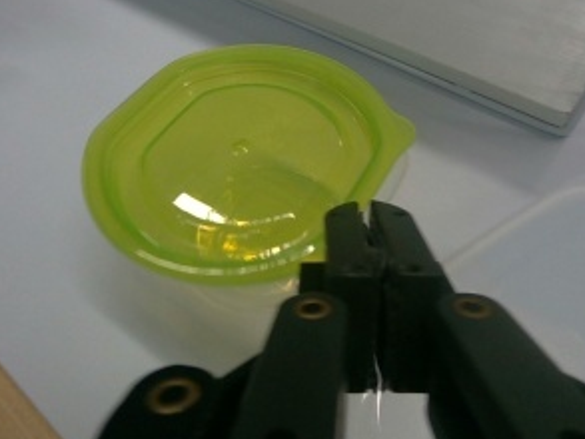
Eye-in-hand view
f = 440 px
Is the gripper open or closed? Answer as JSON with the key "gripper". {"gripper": "closed"}
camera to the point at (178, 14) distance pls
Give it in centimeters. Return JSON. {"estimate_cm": 31}
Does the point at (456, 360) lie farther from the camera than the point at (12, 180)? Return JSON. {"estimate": false}
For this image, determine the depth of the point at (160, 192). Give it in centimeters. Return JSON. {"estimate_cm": 18}
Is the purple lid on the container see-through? The lid is see-through, but it is green rather than purple.
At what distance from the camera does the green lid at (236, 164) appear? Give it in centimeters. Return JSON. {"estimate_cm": 18}
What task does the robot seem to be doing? It seems to be reaching for the edge of a plastic container's lid, perhaps to open it.
